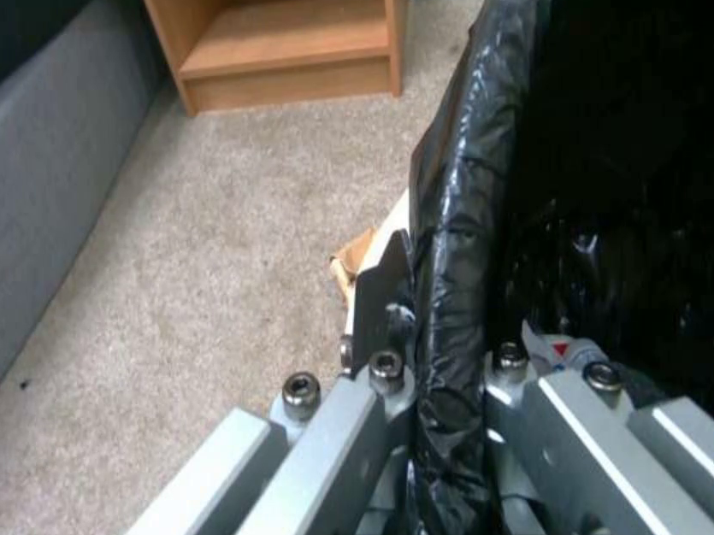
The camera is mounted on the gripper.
For the spot at 20,320 versus the spot at 167,157, closer to the camera is the spot at 20,320.
distance from the spot at 51,427 to the spot at 20,320 is roughly 13 centimetres
In this image, the depth of the spot at 51,427 is roughly 45 centimetres.
Measured point to point, the spot at 387,152 and the spot at 288,275 are 21 centimetres apart.
